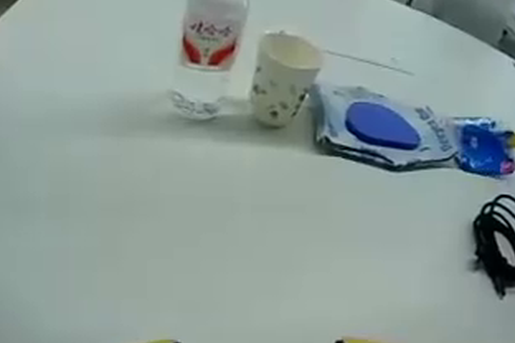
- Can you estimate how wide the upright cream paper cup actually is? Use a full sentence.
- The upright cream paper cup is approximately 55 millimetres in width.
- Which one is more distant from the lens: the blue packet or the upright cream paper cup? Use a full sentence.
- Of the blue packet and the upright cream paper cup, the one with the larger depth is the blue packet.
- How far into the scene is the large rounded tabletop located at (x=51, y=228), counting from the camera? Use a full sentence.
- The large rounded tabletop appears at a camera distance of 222 millimetres.
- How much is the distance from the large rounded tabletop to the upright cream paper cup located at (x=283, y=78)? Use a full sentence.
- Taking depth into account, the large rounded tabletop and the upright cream paper cup are 232 millimetres apart.
